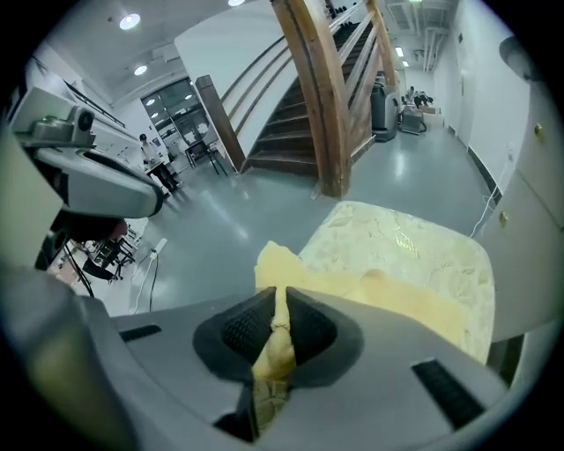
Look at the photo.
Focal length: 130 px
- Where along the depth axis is the surface at (268, 168), counting from the camera?
A: 58 inches
B: 156 inches
C: 95 inches
- A: 58 inches
- How far is the surface at (183, 305) from where the picture was taken?
A: 12 inches
B: 24 inches
- B: 24 inches
- If I'm looking through this camera, how far away is the surface at (304, 209)?
A: 34 inches
B: 55 inches
- A: 34 inches
